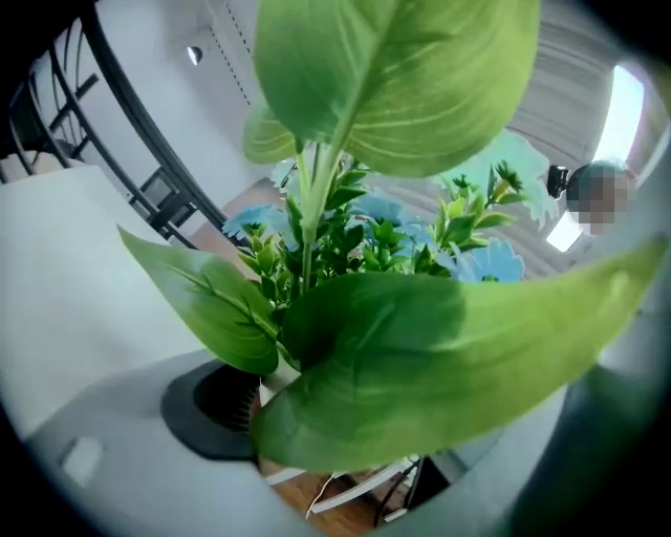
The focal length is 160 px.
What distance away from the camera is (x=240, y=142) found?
3874mm

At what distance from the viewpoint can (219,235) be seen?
369.5 cm
